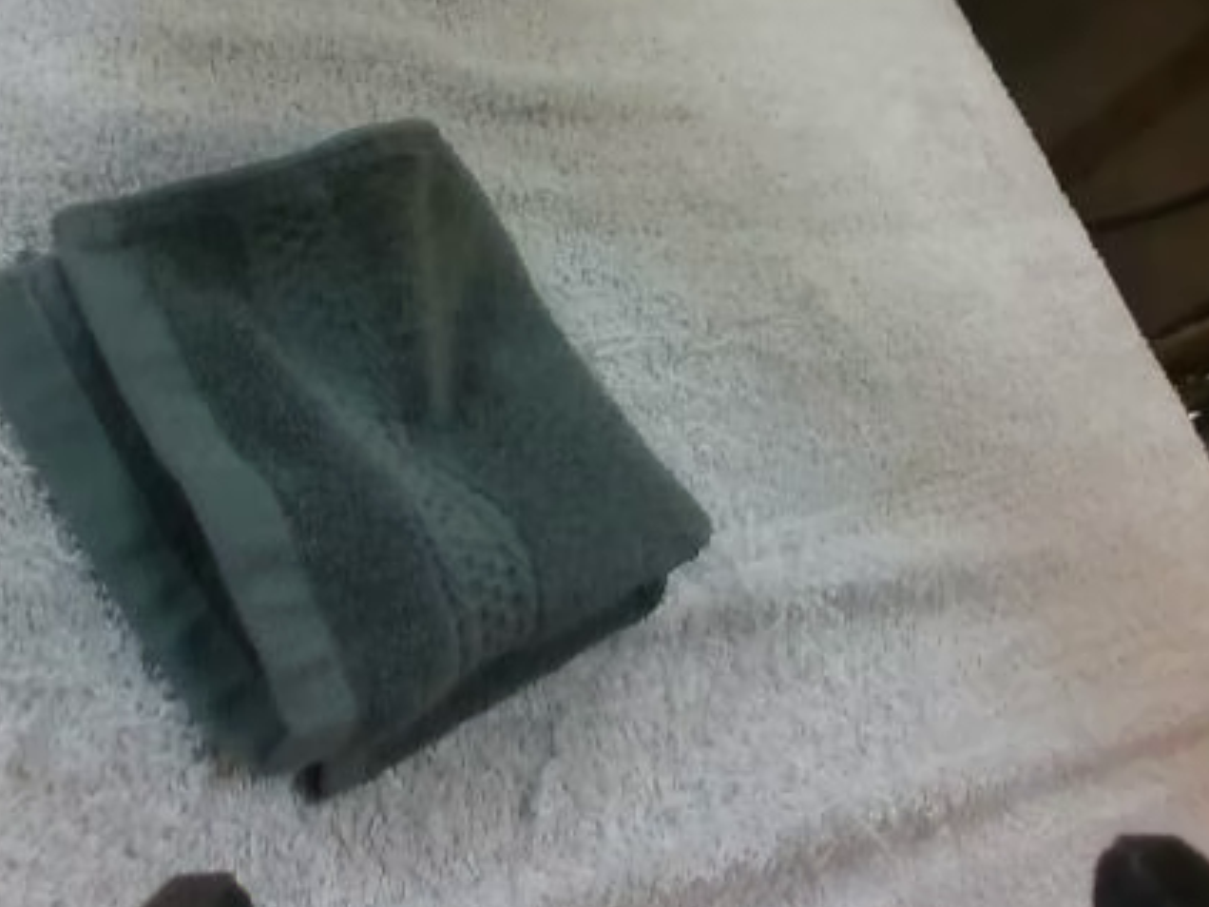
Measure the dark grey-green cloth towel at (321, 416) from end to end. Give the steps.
Real size ~ 12.1 cm
Opposite edges: (179, 187), (497, 700)
Size in pixels = sqrt((497 - 179)**2 + (700 - 187)**2) = 604 px
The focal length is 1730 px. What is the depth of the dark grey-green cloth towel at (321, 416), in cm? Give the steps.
Distance from the camera = focal length * real size / size in pixels = 1730 * 12.1 / 604 = 34.7 cm
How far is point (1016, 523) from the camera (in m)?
0.486
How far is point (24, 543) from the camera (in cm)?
31.3
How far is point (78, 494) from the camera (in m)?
0.314
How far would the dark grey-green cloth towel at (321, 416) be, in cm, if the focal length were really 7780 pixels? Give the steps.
Distance from the camera = focal length * real size / size in pixels = 7780 * 12.1 / 604 = 155.9 cm
